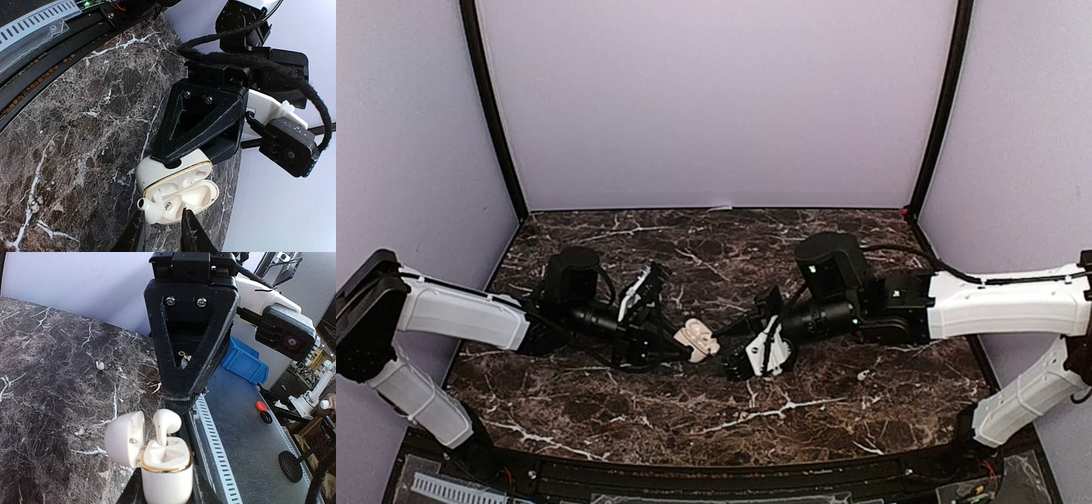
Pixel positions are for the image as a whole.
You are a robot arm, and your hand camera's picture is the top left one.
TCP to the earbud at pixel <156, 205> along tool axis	1 cm
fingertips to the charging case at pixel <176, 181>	3 cm
